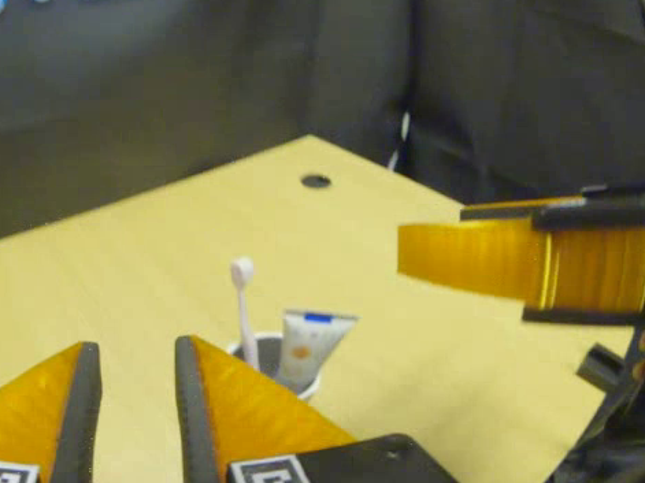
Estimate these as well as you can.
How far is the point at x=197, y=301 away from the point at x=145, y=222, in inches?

7.5

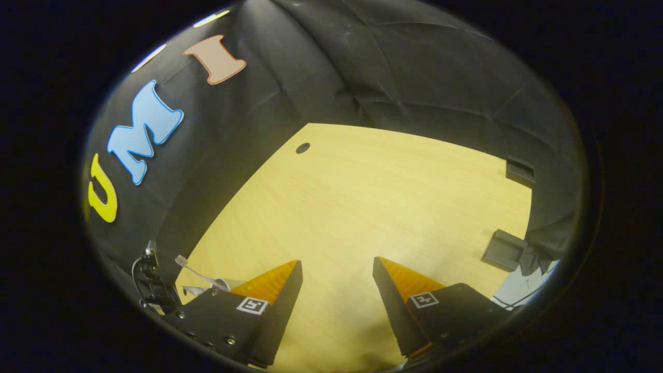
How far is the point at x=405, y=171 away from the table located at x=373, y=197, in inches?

3.6

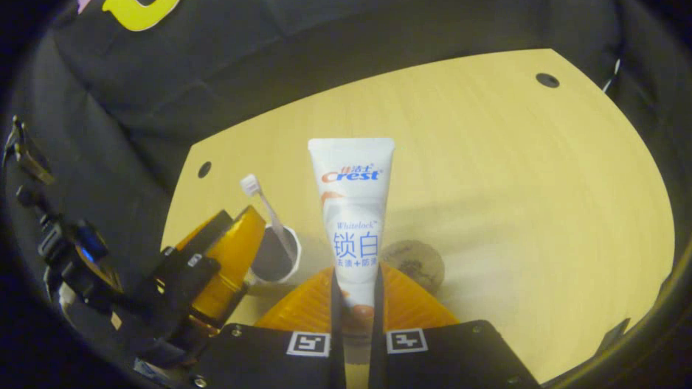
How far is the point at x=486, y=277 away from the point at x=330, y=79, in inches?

21.1

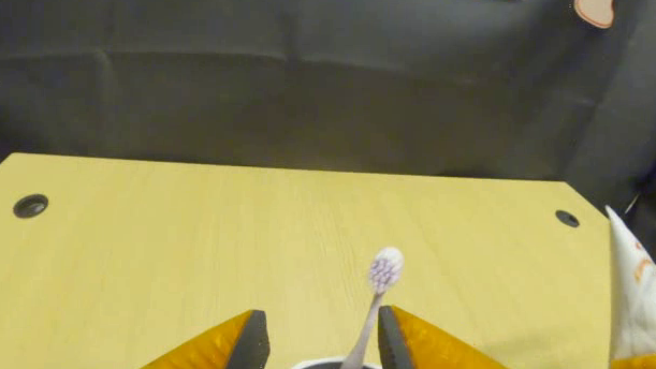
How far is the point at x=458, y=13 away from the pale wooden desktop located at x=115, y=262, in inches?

25.3

